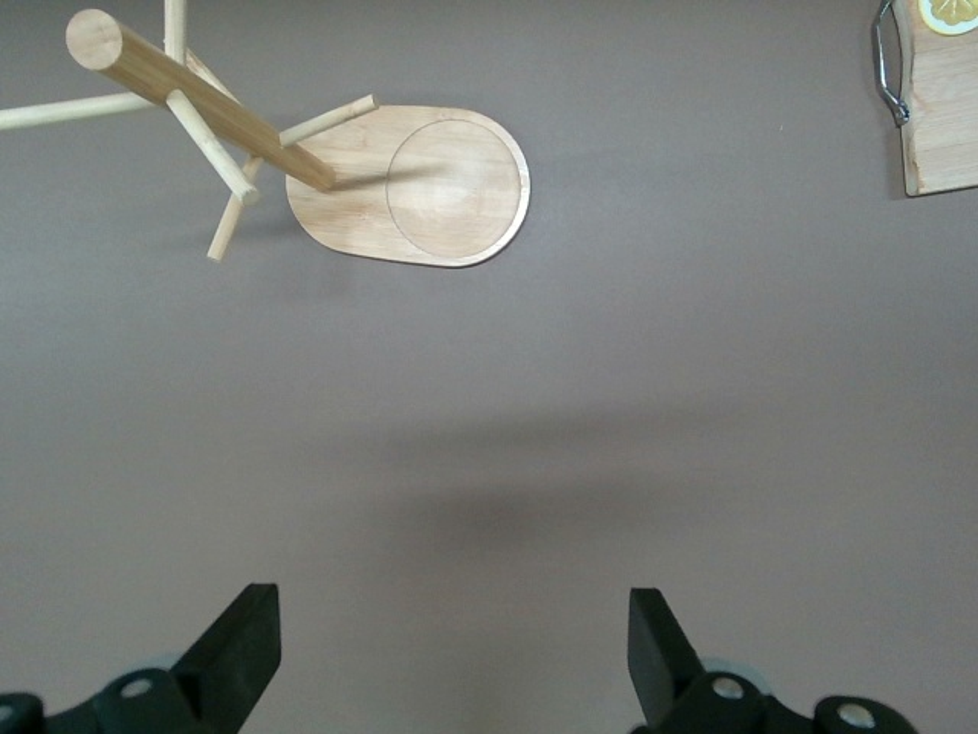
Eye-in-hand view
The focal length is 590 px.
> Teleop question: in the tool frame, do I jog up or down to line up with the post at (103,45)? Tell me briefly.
Go up.
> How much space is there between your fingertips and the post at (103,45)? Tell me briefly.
About 26.4 centimeters straight-line.
